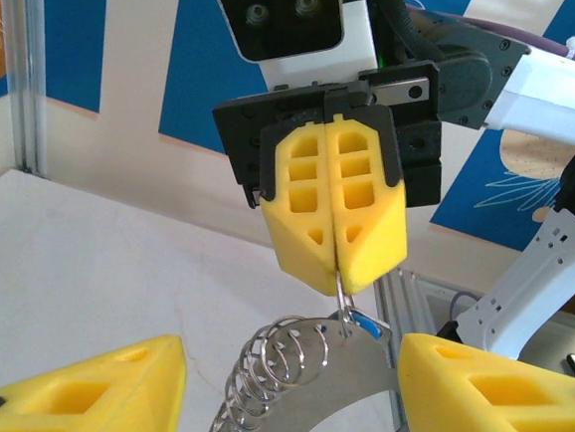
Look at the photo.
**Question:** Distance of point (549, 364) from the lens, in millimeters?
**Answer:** 713

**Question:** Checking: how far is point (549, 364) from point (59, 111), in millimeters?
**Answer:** 1009

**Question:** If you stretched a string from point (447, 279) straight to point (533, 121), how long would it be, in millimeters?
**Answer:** 609

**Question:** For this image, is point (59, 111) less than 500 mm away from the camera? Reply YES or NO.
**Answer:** NO.

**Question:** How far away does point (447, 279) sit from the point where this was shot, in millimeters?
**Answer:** 830

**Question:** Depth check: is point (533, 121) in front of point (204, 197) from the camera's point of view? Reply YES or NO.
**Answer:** YES.

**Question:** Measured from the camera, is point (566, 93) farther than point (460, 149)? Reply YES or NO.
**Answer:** NO.

